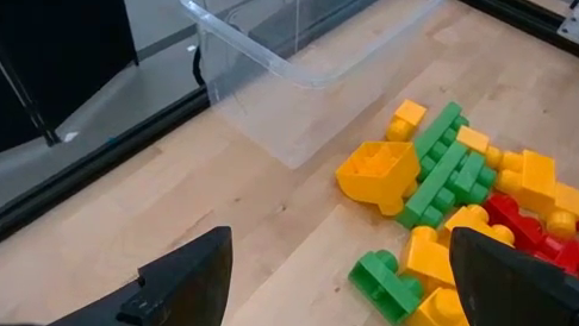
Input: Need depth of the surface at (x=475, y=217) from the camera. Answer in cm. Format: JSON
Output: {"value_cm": 39.1}
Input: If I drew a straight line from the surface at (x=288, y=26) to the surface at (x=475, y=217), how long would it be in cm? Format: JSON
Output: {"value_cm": 34.2}
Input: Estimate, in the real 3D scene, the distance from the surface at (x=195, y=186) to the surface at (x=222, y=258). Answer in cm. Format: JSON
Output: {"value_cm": 33.6}
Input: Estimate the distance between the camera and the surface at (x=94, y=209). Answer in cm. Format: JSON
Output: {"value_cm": 39.1}
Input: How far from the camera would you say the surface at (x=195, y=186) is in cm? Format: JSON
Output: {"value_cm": 42.1}
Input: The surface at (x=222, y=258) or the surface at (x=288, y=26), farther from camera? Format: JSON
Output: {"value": "surface at (x=288, y=26)"}
